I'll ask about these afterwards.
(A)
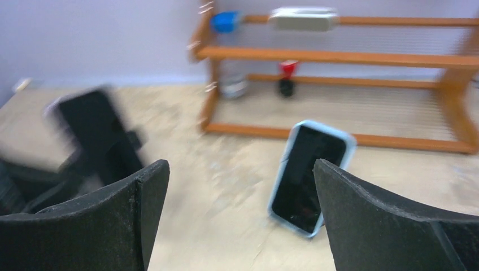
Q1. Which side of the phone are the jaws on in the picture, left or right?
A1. Left

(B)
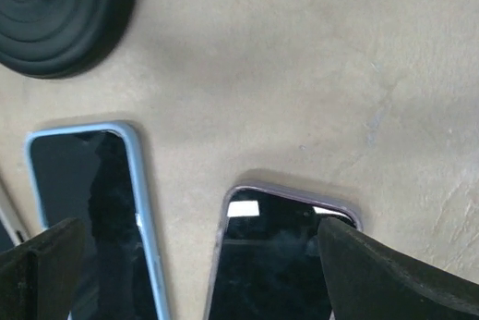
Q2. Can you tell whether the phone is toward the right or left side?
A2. Left

